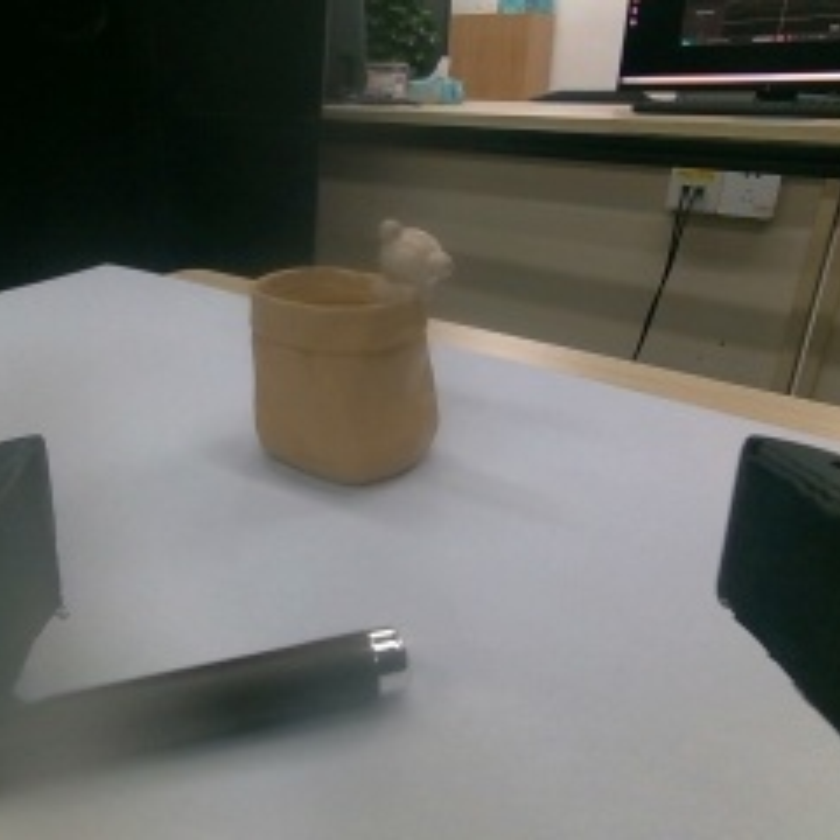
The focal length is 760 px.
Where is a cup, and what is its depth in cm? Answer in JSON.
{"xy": [348, 369], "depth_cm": 30.4}
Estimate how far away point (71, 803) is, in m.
0.187
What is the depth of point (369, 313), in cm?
29.8
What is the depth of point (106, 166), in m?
1.430
